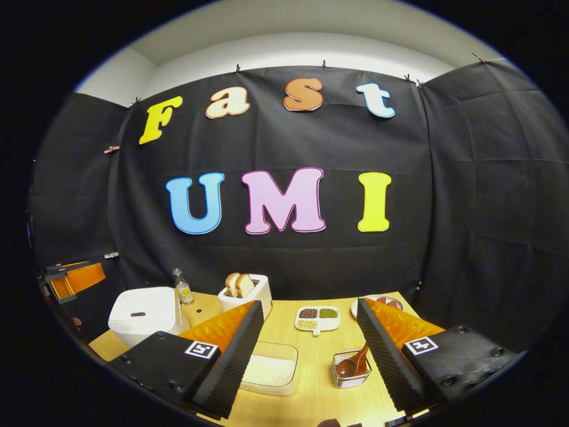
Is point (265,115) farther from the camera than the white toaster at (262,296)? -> yes
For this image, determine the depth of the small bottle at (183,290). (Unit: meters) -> 0.689
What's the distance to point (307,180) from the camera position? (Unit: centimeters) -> 80.6
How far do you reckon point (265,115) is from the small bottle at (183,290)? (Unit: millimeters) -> 978
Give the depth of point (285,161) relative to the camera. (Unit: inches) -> 31.7
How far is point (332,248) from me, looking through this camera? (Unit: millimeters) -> 815
